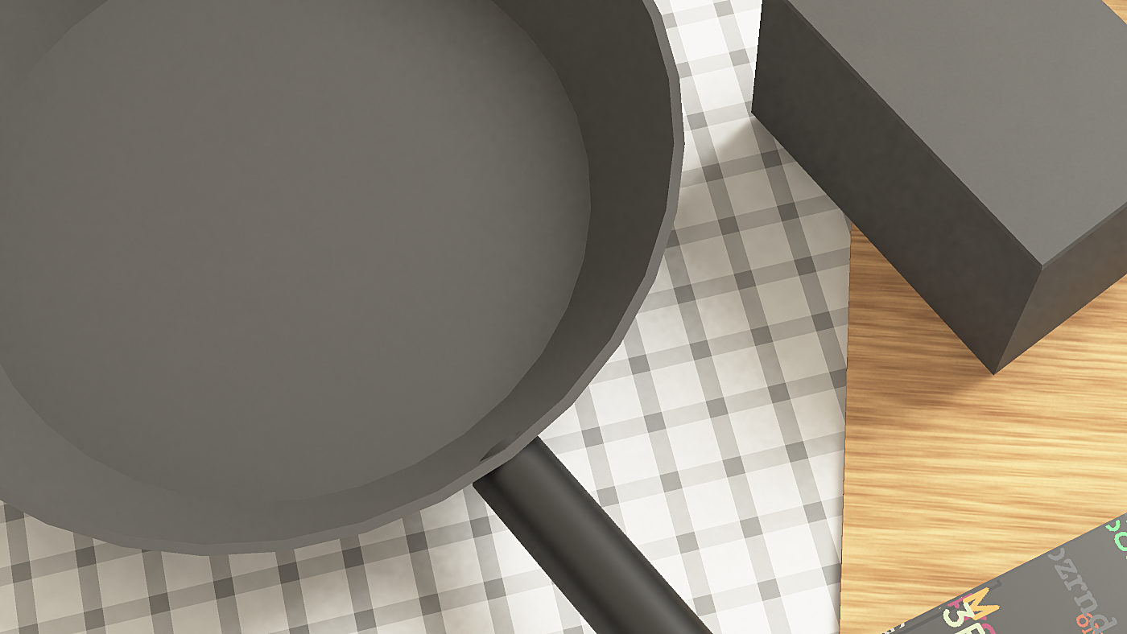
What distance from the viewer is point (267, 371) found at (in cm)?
54.2

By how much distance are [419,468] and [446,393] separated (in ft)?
0.087

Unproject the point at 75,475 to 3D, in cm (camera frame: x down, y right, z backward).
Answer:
(4.3, -13.3, -51.6)

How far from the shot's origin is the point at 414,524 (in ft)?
1.726

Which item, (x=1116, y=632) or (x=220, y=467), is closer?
(x=1116, y=632)

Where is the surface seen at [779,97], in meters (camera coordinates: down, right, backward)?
(-0.063, 0.062, -0.543)

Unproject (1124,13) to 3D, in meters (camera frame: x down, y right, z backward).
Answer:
(-0.093, 0.171, -0.577)

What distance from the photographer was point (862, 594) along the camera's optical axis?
20.08 inches

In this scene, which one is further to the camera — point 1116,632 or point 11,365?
point 11,365

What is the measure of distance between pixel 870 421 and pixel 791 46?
4.21 inches

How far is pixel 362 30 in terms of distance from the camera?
0.585 meters

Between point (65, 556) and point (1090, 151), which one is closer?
point (1090, 151)

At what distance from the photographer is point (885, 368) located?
535 millimetres

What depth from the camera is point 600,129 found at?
55.8 cm

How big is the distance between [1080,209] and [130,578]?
0.273 m

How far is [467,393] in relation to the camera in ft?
1.760

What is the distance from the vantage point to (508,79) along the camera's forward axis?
576 millimetres

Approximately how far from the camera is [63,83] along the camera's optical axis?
1.910 ft

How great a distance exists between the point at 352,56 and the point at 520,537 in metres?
0.177

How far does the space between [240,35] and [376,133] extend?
0.056 metres

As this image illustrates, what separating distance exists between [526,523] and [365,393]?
81 mm
